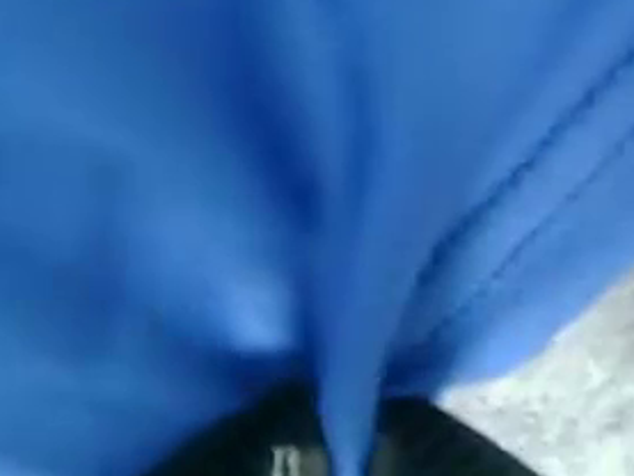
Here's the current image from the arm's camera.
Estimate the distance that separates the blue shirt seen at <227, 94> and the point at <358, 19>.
13 mm.
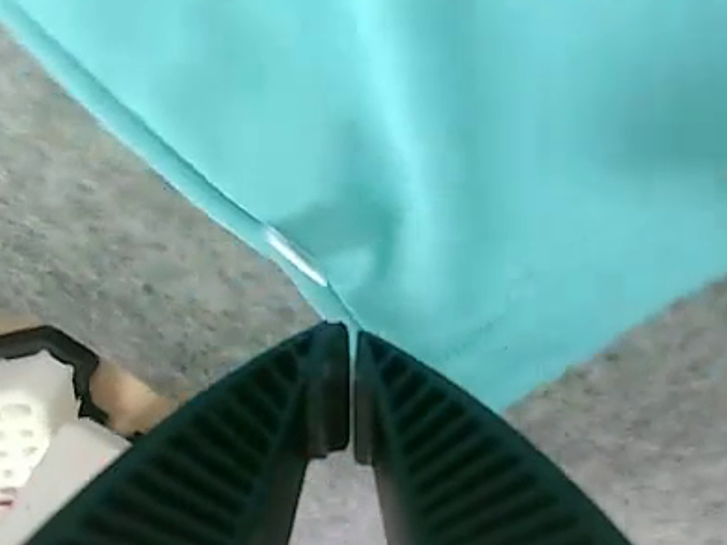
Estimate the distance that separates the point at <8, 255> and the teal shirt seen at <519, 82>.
145 mm.
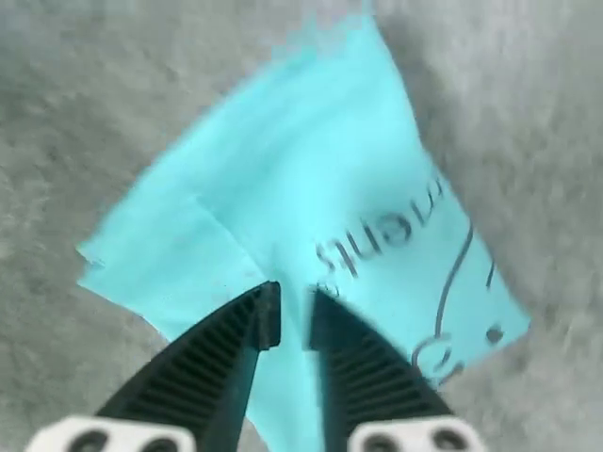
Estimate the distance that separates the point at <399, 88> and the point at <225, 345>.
125 mm.
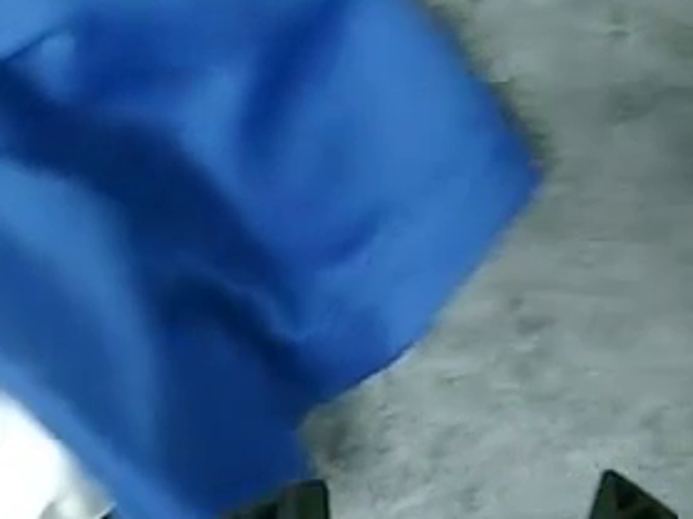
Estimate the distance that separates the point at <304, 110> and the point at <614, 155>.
65 mm.
